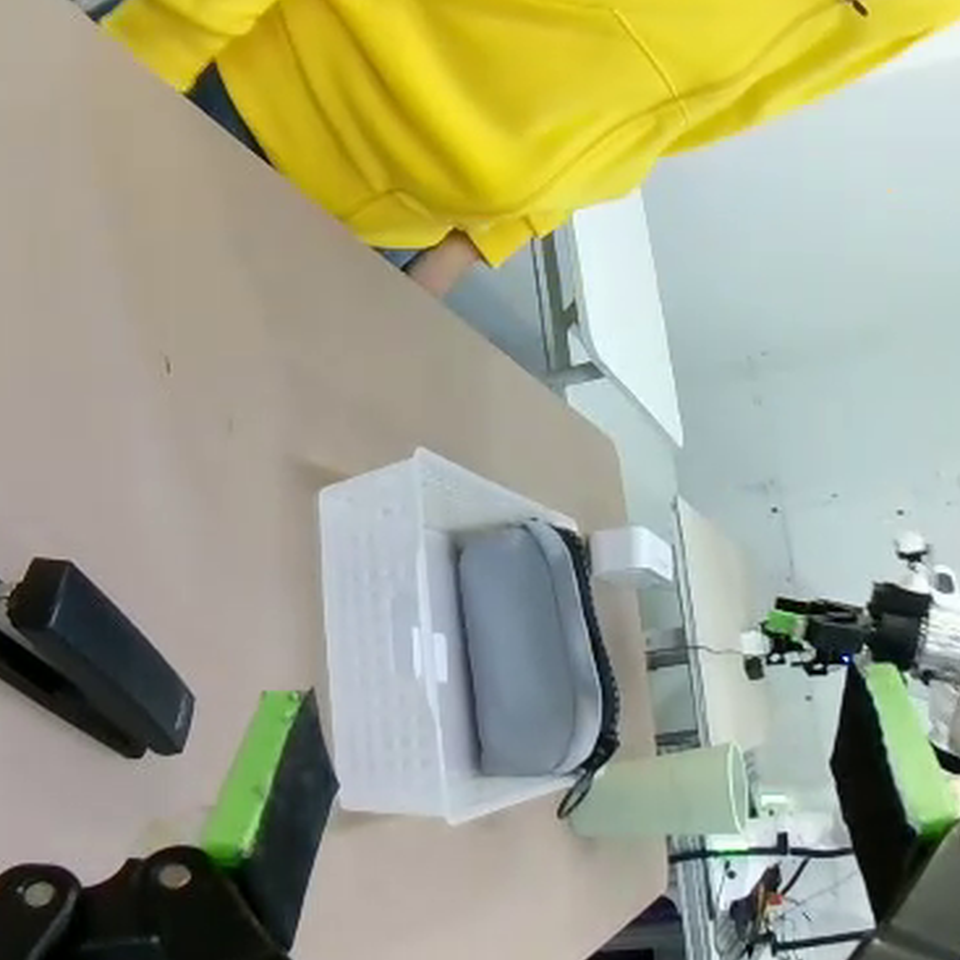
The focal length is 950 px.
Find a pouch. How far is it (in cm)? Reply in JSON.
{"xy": [527, 650], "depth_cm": 65.7}
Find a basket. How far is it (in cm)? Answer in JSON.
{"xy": [372, 634], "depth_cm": 52.4}
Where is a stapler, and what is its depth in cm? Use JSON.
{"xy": [69, 655], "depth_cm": 29.9}
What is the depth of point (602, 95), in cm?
61.9
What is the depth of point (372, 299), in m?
0.69
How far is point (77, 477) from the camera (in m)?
0.39
